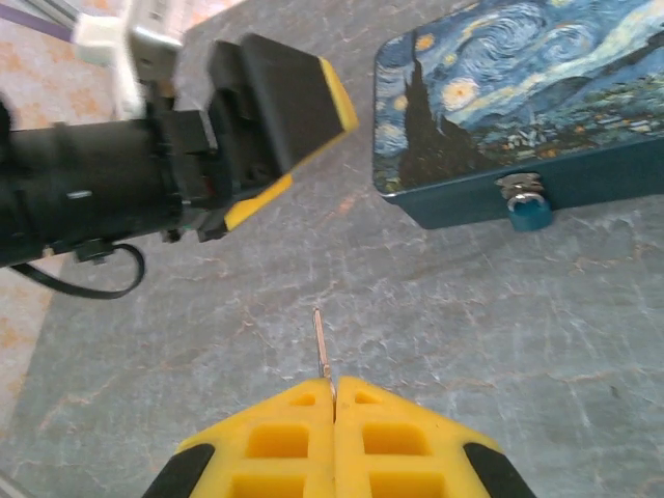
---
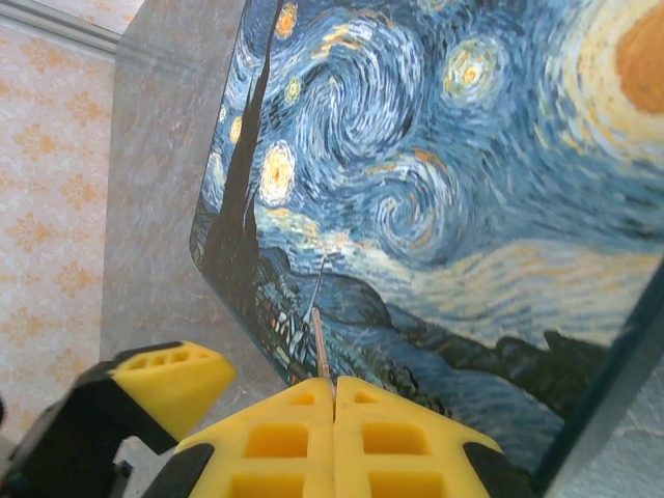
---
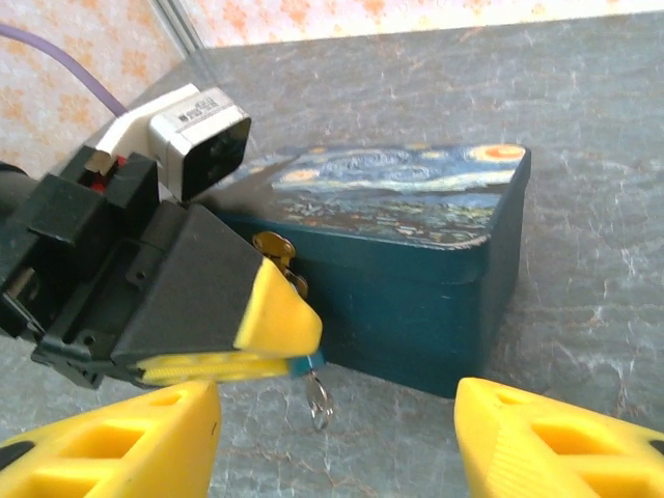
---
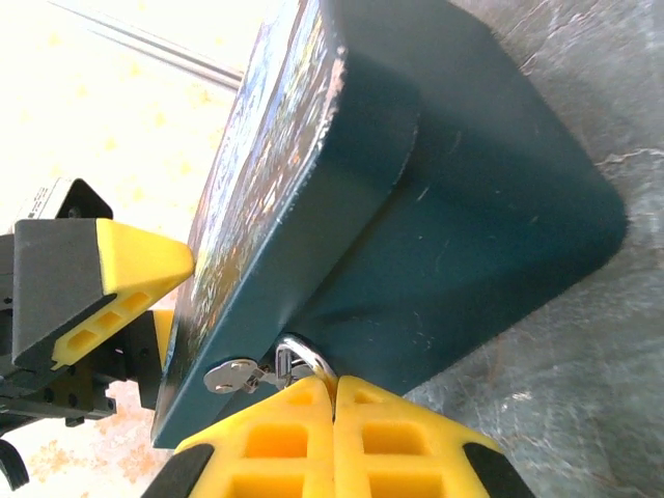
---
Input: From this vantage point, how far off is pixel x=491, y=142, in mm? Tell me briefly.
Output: Estimated at 72 millimeters.
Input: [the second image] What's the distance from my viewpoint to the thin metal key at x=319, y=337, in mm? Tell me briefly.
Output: Roughly 122 millimeters.
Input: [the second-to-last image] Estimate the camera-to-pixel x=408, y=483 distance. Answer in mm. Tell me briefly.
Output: 200 millimeters from the camera.
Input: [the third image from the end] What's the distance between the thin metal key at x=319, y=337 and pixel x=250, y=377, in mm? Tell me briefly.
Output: Looks like 189 millimeters.
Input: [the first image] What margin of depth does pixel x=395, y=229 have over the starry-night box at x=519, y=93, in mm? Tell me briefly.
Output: Roughly 105 millimeters.
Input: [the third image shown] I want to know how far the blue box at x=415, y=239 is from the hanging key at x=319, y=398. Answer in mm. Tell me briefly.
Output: 136 millimeters or so.
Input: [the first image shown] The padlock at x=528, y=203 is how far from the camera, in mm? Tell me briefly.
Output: 254 millimeters from the camera.
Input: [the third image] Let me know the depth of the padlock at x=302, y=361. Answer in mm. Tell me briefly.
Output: It's 162 millimeters away.
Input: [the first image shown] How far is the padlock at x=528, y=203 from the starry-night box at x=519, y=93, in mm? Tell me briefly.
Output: It's about 67 millimeters.
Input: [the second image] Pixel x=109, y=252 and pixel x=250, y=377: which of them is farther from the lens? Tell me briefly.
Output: Pixel x=109, y=252.
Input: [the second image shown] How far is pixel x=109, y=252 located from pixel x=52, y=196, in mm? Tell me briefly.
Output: Around 141 millimeters.
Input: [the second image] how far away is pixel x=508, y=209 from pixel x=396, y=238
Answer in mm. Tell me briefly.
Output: Roughly 29 millimeters in a straight line.
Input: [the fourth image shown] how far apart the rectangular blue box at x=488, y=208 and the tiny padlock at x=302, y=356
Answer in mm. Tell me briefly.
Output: approx 55 millimeters
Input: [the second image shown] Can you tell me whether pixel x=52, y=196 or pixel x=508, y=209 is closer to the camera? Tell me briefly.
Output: Pixel x=508, y=209.
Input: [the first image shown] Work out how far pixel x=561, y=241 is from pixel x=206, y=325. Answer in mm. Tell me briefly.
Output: About 337 millimeters.
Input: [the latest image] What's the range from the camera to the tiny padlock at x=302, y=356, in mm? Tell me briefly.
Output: Roughly 98 millimeters.
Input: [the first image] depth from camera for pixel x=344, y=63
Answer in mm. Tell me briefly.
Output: Close to 429 millimeters.
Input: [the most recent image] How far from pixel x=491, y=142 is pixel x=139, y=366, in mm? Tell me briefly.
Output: Close to 248 millimeters.
